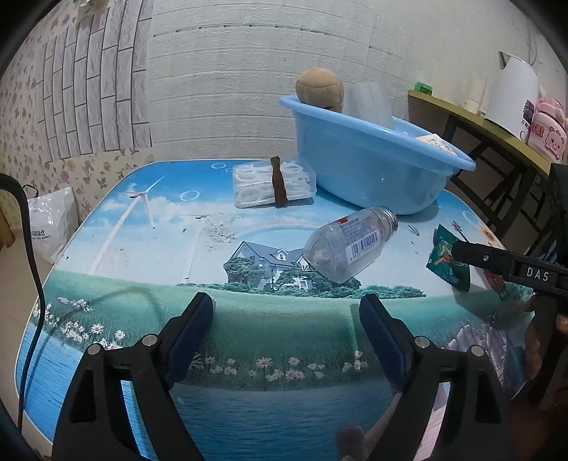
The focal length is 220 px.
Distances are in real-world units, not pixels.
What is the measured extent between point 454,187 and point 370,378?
839 mm

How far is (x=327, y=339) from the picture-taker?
11.4 cm

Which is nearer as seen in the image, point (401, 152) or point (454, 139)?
point (401, 152)

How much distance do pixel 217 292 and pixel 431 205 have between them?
1.032 feet

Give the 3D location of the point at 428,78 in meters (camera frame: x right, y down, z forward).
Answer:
(0.542, -0.600, 0.518)

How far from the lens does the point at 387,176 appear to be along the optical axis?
0.178 meters

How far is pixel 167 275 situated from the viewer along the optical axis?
13.4cm

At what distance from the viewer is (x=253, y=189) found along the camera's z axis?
0.193 metres

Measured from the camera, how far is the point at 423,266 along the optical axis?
0.557 ft

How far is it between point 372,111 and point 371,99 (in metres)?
0.011

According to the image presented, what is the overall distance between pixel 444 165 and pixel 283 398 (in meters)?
0.210

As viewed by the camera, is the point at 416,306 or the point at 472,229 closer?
the point at 416,306

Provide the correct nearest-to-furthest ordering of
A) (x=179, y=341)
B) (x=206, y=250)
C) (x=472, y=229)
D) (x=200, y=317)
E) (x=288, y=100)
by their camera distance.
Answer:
(x=179, y=341), (x=200, y=317), (x=206, y=250), (x=288, y=100), (x=472, y=229)

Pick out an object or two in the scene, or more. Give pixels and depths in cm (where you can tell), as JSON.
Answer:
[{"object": "blue basin", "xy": [377, 170], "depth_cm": 17.7}, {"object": "yellowish carton", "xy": [436, 143], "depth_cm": 20.0}, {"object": "desk", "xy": [116, 248], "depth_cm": 14.5}, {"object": "small clear bottle", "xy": [349, 248]}, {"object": "round tan ball", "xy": [320, 88], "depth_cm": 15.7}, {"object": "frosted plastic container", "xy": [369, 106], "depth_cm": 14.9}]

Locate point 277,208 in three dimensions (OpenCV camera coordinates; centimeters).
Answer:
(-0.7, -2.8, 21.0)

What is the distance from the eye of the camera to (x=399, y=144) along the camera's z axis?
142 mm

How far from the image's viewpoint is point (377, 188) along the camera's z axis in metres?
0.193

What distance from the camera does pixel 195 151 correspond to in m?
0.663
